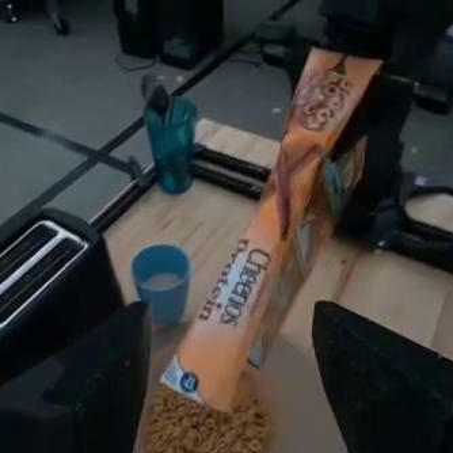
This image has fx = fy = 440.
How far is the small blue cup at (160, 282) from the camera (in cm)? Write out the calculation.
Actual size ≈ 10.9 cm
Endpoints: (160, 244), (160, 323)
Size in pixels = 323 − 244 = 79 px
Distance from the camera = focal length × actual size ÷ size in pixels = 440 × 10.9 ÷ 79 = 60.7 cm
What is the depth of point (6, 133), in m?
2.57
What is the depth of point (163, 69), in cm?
305.2
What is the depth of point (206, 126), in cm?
97.3
